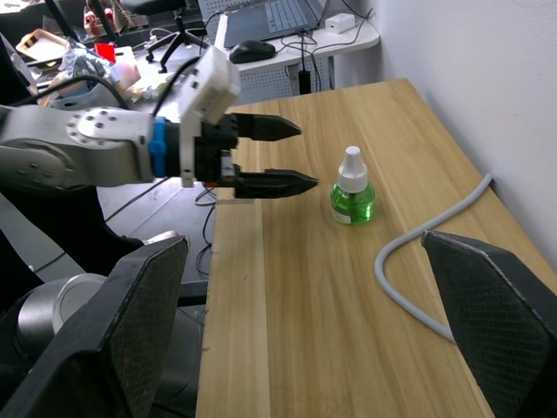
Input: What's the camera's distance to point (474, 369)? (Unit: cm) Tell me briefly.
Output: Point (474, 369) lies at roughly 7.9 cm from the camera.
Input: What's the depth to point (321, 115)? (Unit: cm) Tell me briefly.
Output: Point (321, 115) appears at a camera distance of 50.7 cm.
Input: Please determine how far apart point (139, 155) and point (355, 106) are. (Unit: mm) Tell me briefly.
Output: The distance of point (139, 155) from point (355, 106) is about 345 mm.
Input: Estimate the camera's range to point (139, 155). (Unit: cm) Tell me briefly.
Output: From the viewpoint of this photo, point (139, 155) is 28.1 cm away.
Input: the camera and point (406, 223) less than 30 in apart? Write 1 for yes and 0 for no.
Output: 1
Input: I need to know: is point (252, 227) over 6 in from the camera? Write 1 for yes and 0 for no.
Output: 1
